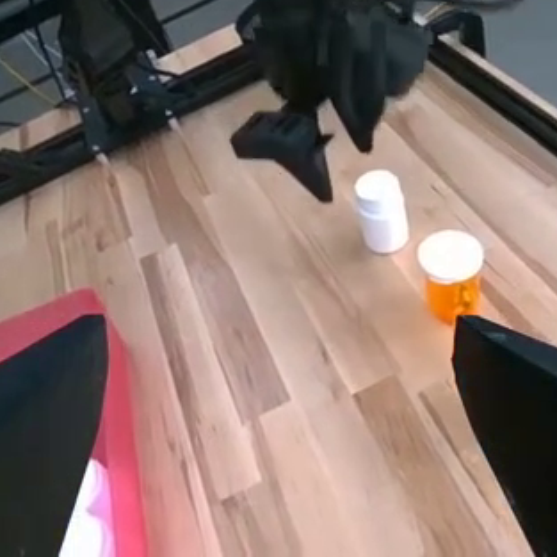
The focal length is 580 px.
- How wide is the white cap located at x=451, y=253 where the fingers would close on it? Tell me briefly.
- I'd say 4.5 centimetres.
